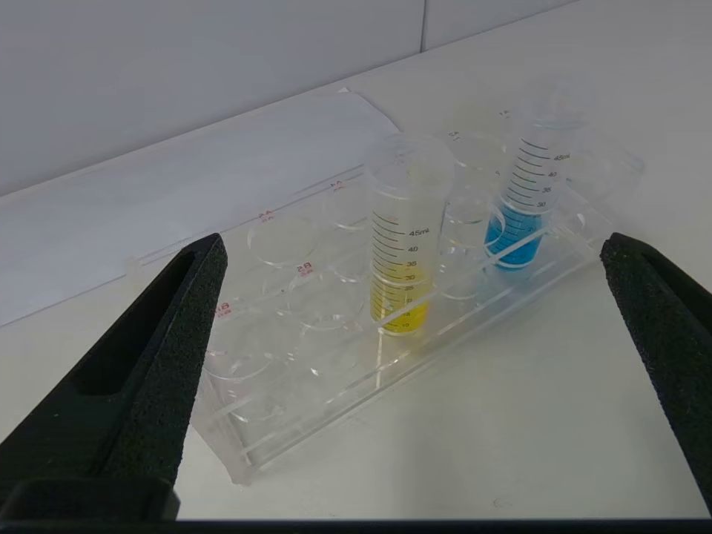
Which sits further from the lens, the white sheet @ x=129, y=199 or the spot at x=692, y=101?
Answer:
spot at x=692, y=101
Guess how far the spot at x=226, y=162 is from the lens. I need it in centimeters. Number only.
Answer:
34.7
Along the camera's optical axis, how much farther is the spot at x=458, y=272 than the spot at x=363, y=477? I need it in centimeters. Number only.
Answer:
6.5
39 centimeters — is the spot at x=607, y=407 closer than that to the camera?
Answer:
yes
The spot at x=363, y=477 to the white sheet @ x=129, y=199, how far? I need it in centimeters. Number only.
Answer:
23.5
